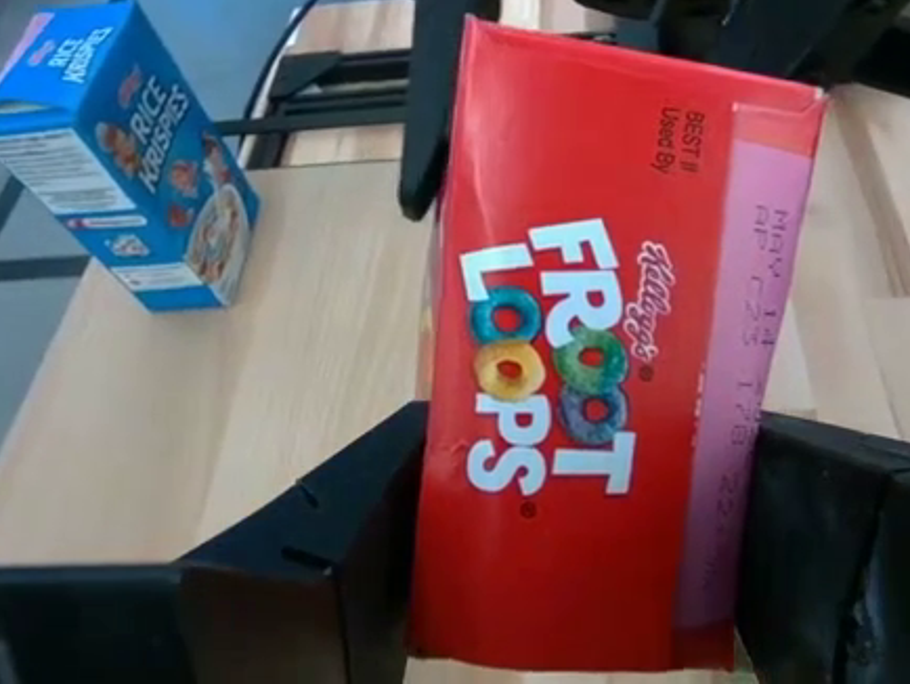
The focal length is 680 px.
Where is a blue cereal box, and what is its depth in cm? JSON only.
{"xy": [93, 124], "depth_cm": 24.2}
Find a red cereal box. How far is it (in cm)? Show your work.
Pixel: (634, 156)
Edges: (434, 336), (759, 389)
Size in pixels = √((759 − 434)² + (389 − 336)²) = 329 px
Actual size ≈ 3.9 cm
Distance = focal length × actual size / size in pixels = 680 × 3.9 / 329 = 8.1 cm
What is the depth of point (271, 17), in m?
2.346
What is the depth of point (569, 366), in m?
0.077
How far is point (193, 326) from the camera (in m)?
0.330
